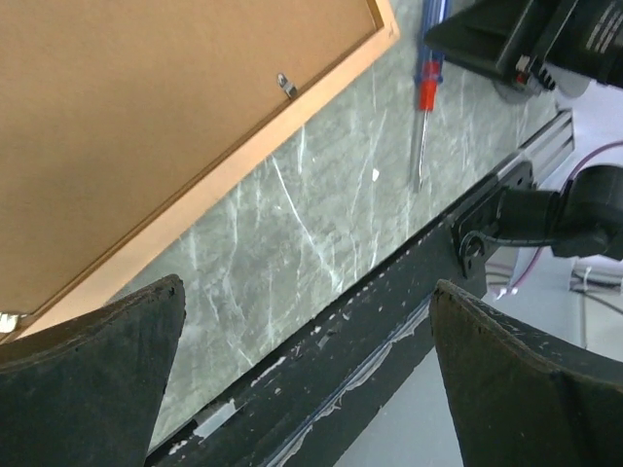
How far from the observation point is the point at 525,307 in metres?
0.592

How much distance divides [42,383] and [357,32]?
295mm

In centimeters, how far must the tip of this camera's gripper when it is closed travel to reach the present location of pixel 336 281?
18.0

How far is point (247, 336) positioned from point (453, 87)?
12.26 inches

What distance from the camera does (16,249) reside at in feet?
0.599

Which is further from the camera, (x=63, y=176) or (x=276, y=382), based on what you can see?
(x=276, y=382)

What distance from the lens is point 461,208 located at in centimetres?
44.5

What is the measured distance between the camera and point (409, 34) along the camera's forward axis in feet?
1.173

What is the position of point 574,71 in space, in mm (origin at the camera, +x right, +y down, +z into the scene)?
(194, -120, 302)

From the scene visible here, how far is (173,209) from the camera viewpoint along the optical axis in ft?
0.704

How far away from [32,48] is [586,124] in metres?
0.725

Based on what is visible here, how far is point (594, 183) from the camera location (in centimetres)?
39.6

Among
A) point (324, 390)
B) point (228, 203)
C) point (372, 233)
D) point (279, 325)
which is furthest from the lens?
point (372, 233)

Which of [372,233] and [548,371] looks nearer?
[548,371]

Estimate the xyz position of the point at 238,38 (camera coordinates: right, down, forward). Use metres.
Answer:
(-0.041, -0.110, 0.239)

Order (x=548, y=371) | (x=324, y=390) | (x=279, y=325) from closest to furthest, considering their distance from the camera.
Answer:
(x=548, y=371), (x=279, y=325), (x=324, y=390)

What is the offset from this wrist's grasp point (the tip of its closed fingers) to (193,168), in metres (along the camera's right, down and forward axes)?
(-0.062, -0.053, 0.080)

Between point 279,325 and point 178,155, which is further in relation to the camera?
point 279,325

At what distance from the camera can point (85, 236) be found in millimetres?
198

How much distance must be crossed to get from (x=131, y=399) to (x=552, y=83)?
0.369m

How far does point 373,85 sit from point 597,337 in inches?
32.87

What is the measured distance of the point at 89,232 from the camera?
0.198 m

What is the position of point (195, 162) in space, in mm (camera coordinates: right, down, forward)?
(-63, -38, 229)

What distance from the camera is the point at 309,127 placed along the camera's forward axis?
0.294 m

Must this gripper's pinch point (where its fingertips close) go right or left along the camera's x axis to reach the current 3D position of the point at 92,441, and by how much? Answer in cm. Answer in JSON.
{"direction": "left", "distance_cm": 4.6}

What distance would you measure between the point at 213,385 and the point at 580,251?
0.364 metres

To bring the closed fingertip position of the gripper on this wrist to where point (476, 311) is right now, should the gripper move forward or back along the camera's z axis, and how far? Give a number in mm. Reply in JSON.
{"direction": "back", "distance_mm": 42}
